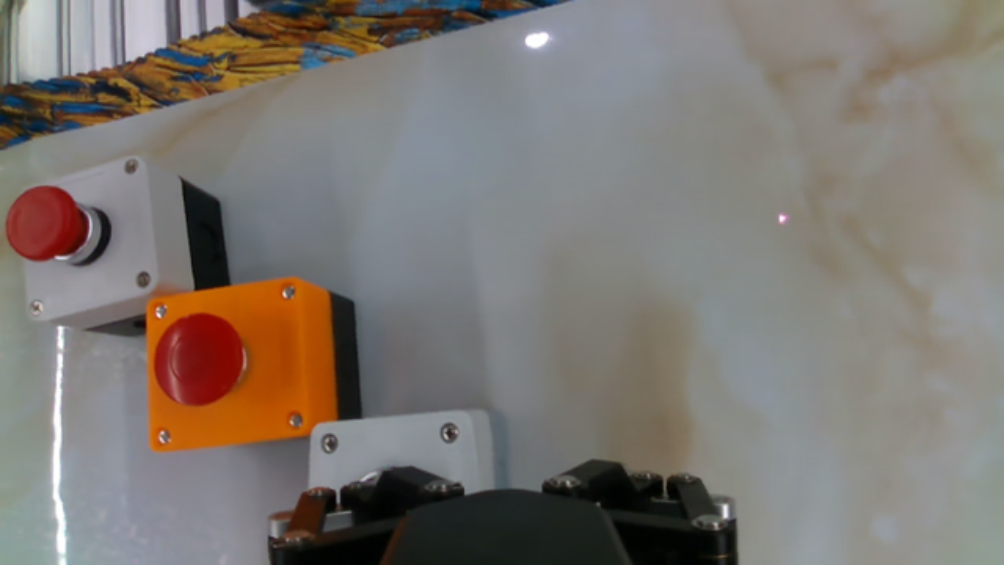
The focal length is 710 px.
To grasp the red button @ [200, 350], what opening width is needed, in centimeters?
I'd say 4.0 cm.
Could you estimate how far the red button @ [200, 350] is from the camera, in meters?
Roughly 0.308 m.
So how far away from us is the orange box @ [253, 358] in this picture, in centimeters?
Roughly 32.3 cm.
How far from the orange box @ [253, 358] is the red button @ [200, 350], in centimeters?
Roughly 2.4 cm.
